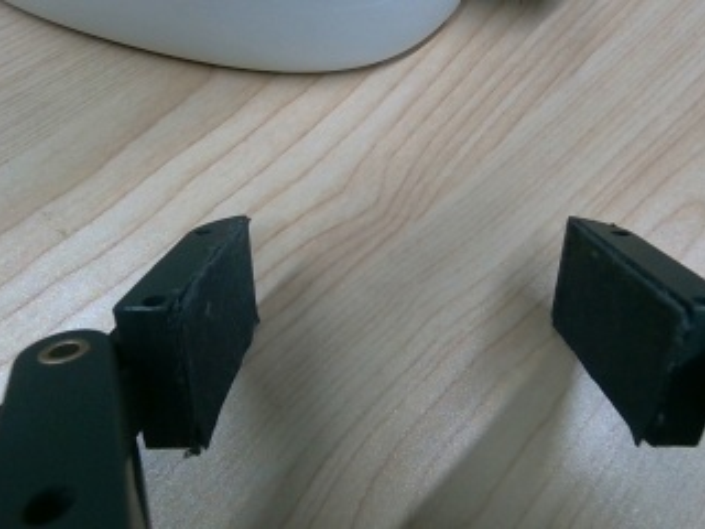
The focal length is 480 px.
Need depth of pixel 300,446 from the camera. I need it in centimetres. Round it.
9 cm
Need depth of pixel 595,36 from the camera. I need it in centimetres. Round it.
14 cm
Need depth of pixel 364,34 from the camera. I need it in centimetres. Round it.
13 cm
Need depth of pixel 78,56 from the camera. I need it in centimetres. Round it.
14 cm
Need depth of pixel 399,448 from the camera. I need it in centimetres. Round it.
9 cm
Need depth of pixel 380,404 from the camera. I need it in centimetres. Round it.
10 cm
